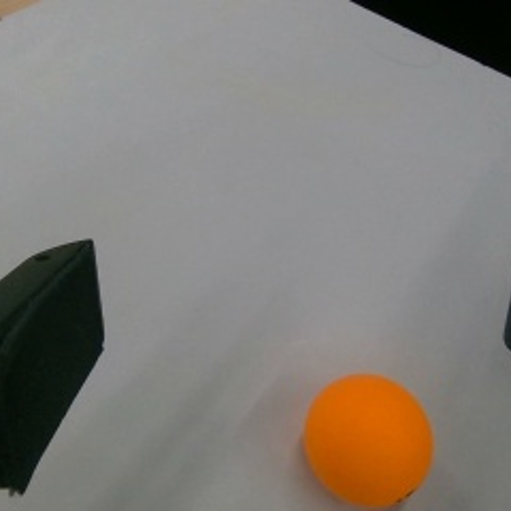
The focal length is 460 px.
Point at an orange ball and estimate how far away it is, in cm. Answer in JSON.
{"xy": [369, 439], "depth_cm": 13.3}
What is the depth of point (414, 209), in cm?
23.7
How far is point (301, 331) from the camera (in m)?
0.189
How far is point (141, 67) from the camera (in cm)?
26.6
